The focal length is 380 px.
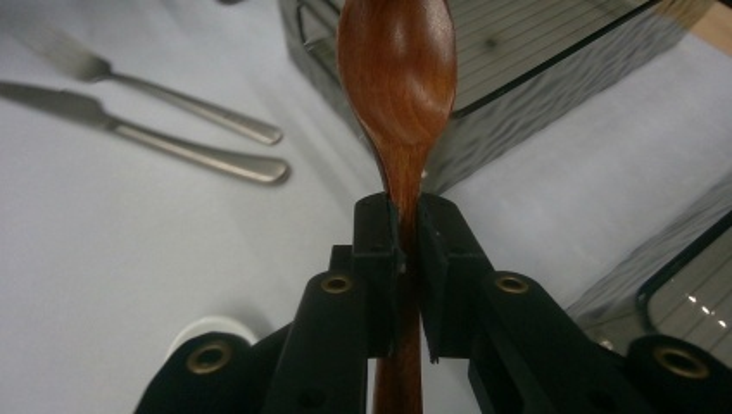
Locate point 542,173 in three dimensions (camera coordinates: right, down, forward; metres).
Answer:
(0.106, -0.019, 0.222)

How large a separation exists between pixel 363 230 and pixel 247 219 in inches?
5.44

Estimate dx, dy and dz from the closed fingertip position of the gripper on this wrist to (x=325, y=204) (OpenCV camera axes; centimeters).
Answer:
(-3.1, -0.8, 9.6)

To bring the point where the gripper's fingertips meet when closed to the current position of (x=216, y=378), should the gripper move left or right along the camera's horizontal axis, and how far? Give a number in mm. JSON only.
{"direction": "left", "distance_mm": 29}

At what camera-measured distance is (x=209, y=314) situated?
0.588 feet

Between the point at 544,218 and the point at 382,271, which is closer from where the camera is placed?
the point at 382,271

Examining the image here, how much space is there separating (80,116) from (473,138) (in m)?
0.23

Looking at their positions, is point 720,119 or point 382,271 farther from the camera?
point 720,119

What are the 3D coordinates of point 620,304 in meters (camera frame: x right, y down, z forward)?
(0.080, 0.031, 0.116)

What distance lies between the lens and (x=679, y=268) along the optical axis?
0.376ft

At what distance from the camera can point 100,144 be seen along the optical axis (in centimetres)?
22.3

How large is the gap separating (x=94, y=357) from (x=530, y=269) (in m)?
0.21

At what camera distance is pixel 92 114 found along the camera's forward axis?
0.758 ft

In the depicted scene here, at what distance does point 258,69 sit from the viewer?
0.26 meters

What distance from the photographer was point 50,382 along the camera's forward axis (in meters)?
0.17

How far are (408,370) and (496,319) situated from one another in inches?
1.22

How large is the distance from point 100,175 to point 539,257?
9.76 inches

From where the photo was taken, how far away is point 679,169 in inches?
8.89

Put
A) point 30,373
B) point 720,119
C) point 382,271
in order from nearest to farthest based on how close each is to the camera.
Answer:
point 382,271
point 30,373
point 720,119

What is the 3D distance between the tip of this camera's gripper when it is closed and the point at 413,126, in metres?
0.03

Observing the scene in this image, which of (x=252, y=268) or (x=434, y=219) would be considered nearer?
(x=434, y=219)

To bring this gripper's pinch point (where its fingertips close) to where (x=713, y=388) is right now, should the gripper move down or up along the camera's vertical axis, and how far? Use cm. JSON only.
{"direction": "down", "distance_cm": 1.7}

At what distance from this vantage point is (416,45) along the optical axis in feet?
0.31

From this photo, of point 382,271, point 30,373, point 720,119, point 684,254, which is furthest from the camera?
point 720,119

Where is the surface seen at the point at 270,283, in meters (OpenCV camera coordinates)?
(-0.047, 0.039, 0.187)

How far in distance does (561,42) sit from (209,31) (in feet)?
0.84

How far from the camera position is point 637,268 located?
0.475 ft
